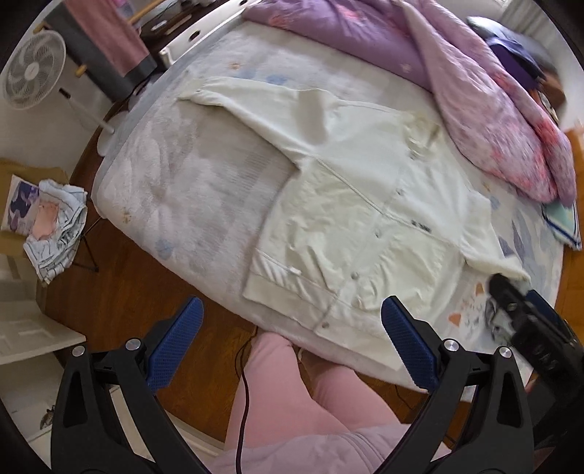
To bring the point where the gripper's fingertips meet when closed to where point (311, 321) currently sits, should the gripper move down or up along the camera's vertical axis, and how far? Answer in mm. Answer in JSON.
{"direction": "down", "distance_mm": 148}

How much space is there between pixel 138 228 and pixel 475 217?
3.180 feet

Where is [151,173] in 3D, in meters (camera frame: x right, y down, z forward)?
(-0.397, -0.192, 0.531)

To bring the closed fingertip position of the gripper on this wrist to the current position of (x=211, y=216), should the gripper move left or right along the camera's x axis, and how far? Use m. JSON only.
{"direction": "left", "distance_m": 0.197}

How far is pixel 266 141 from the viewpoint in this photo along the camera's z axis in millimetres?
543

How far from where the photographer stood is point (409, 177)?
1.718 feet

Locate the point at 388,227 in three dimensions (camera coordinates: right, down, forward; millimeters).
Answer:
(224, -33, 504)

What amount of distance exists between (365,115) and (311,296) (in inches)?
19.96

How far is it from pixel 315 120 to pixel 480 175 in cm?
58.4

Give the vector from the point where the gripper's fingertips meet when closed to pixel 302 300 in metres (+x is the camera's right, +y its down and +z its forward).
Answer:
(0.021, 0.098, 0.366)

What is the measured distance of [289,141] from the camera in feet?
1.717

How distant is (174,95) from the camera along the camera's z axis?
21.61 inches

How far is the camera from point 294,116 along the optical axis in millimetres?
549

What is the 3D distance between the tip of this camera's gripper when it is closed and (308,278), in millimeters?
365

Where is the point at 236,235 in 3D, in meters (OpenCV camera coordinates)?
(-0.132, -0.014, 0.519)

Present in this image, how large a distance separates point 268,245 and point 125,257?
46.41 inches

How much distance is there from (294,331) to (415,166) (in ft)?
1.743

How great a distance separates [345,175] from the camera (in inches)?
20.28

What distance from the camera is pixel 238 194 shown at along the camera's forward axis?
52.9 centimetres

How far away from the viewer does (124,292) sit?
3.665 ft

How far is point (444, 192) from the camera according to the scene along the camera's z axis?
52.5cm

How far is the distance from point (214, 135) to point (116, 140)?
38.3 cm
